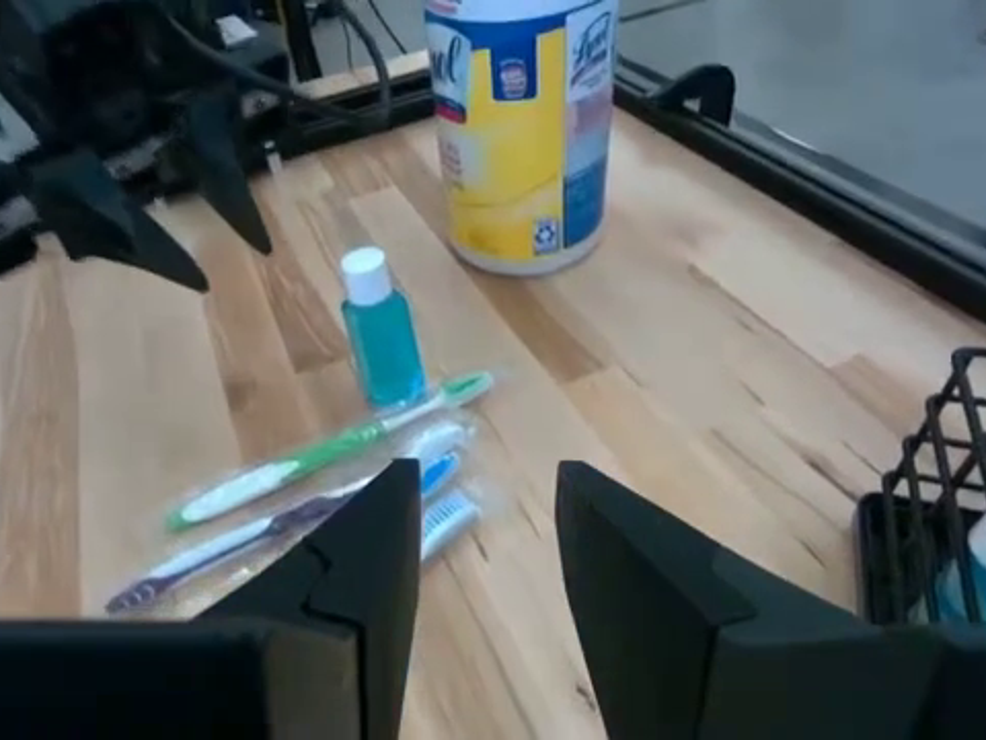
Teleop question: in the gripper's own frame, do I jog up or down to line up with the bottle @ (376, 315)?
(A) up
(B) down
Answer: B
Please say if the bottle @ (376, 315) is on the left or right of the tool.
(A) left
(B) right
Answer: A
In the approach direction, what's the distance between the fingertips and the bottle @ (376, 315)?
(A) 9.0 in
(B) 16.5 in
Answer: A
